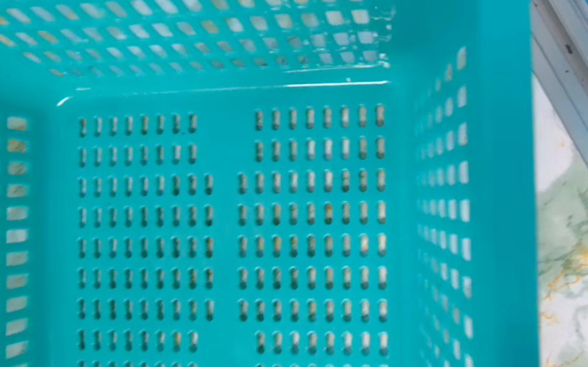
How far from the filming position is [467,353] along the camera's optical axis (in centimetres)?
11.4

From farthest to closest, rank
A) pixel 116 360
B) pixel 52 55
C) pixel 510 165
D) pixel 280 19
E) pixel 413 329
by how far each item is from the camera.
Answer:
pixel 116 360
pixel 52 55
pixel 413 329
pixel 280 19
pixel 510 165

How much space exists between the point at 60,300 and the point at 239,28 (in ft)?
0.546

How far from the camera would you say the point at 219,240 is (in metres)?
0.222

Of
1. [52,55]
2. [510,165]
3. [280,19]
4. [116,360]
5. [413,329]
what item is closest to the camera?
[510,165]

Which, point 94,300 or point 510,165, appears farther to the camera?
point 94,300

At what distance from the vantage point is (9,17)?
0.608ft

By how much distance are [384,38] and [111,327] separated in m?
0.191

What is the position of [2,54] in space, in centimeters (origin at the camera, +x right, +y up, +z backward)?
(-12.4, 5.3, -21.3)

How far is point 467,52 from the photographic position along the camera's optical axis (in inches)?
4.23

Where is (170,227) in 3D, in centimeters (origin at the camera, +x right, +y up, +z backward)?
(-5.9, -2.1, -23.0)

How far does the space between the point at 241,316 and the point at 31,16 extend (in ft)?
0.481

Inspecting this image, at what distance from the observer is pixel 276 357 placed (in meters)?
0.213

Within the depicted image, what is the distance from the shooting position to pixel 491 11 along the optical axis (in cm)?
9.5

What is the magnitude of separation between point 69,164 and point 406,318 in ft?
0.620

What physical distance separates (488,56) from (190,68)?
150 mm

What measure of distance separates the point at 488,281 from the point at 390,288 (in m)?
0.103

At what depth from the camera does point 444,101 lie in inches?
5.36

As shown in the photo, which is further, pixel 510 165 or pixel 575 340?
pixel 575 340

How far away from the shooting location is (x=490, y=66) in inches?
3.74

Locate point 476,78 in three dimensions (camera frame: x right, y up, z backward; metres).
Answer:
(0.046, 0.025, -0.102)

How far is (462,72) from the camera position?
0.373ft
